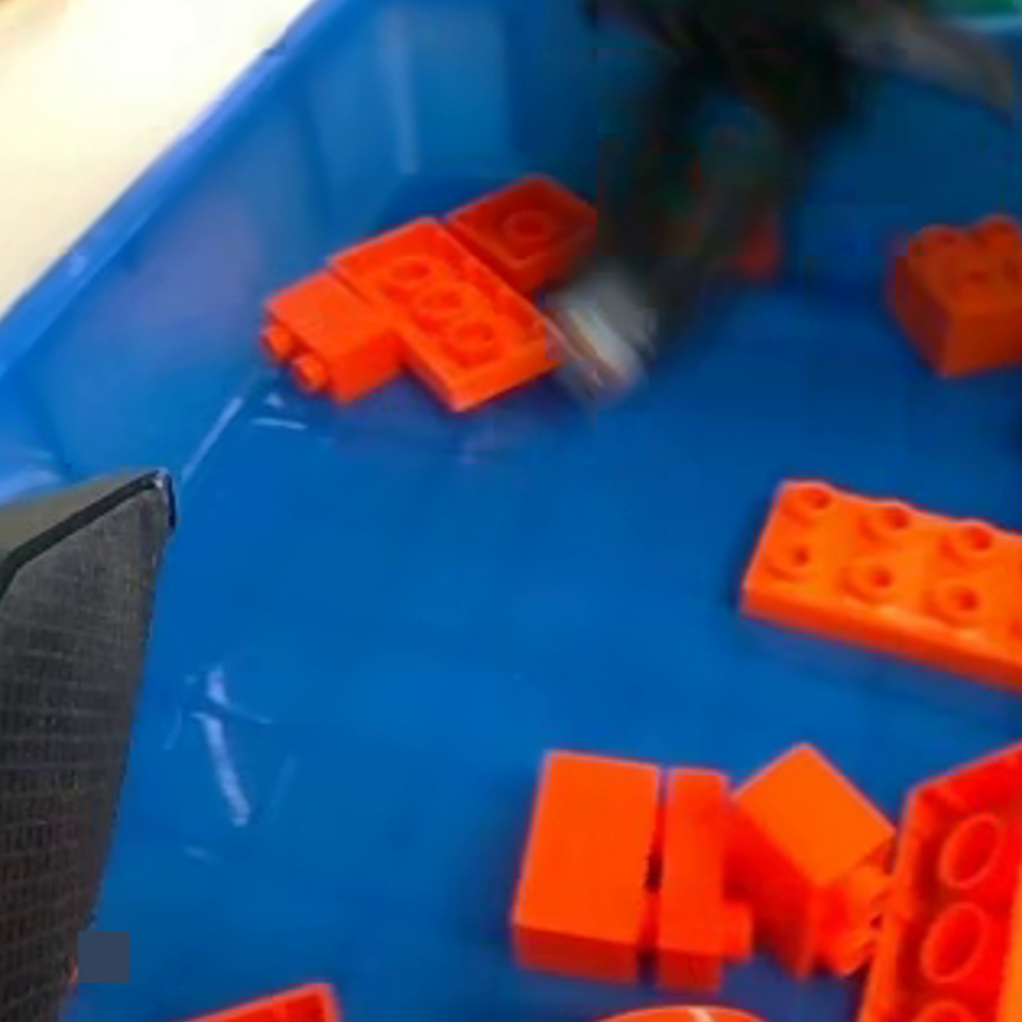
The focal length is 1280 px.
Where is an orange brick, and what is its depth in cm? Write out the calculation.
Location: (812, 835)
Opposite edges: (802, 975), (819, 755)
Size in the image = sqrt((819 - 802)**2 + (975 - 755)**2) = 221 px
True size ~ 3.2 cm
Depth = focal length * true size / size in the image = 1280 * 3.2 / 221 = 18.5 cm
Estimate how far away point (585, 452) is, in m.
0.28
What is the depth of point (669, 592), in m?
0.25
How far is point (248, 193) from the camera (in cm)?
29.1
